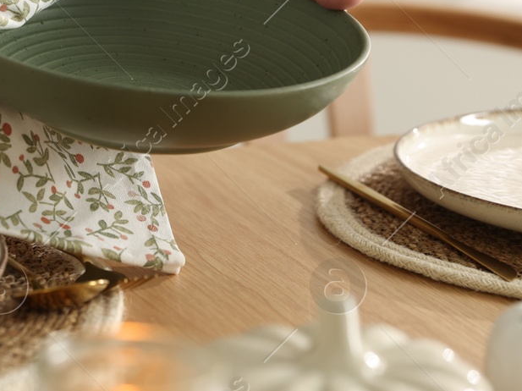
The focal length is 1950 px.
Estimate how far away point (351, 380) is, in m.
0.847
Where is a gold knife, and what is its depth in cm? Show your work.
Location: (421, 223)
Edge pixels: (320, 167), (516, 278)
Apparent span = √((516 − 320)² + (278 − 167)²) = 225 px
True span ≈ 13.7 cm
Distance = focal length × true span / apparent span = 1950 × 13.7 / 225 = 118.7 cm
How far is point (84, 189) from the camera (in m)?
1.125
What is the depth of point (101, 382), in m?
0.751
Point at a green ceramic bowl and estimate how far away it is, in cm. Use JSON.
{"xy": [171, 56], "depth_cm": 118.5}
